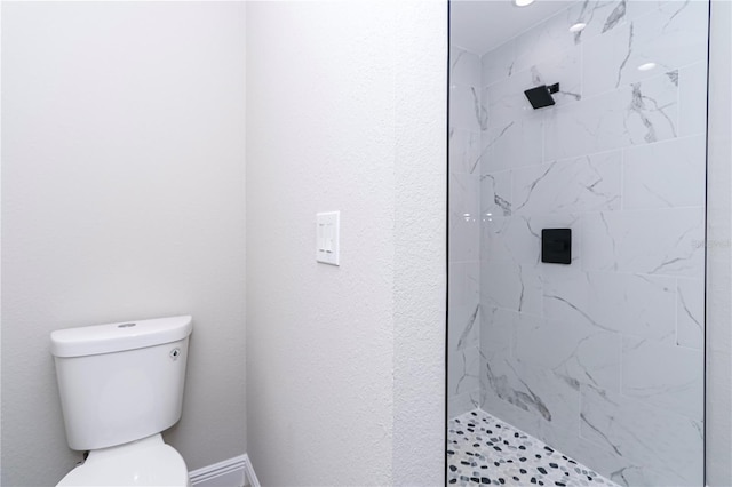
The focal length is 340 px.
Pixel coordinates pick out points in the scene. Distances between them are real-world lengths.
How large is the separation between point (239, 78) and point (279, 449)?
147 centimetres

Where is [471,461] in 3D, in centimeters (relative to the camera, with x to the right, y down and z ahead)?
(36, 73, 116)

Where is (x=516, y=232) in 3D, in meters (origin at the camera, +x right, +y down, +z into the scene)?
(0.55, -0.04, 1.24)

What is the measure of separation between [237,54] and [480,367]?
1.61 m

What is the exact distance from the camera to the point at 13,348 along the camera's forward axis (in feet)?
3.67

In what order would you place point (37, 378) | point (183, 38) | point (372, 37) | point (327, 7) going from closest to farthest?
point (372, 37) → point (327, 7) → point (37, 378) → point (183, 38)

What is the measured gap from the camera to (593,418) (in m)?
1.14

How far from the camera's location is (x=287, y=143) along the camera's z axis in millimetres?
1033

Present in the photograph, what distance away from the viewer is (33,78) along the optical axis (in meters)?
1.13

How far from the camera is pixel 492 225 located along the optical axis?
124 centimetres

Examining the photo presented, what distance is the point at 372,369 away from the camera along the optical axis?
0.65 metres

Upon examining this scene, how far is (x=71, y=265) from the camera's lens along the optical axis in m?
1.19

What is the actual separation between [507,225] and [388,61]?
0.84 meters

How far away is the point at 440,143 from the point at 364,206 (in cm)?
18

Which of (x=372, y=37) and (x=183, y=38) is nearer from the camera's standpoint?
(x=372, y=37)

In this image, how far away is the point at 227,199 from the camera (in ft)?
4.80

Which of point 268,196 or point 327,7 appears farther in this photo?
point 268,196

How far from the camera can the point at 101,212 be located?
124 cm

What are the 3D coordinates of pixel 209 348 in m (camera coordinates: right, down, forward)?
(-0.66, 0.44, 1.44)

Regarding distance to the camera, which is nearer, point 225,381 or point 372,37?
point 372,37

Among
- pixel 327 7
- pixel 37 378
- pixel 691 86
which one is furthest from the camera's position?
pixel 37 378

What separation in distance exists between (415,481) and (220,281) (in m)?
1.14

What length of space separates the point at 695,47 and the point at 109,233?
197cm
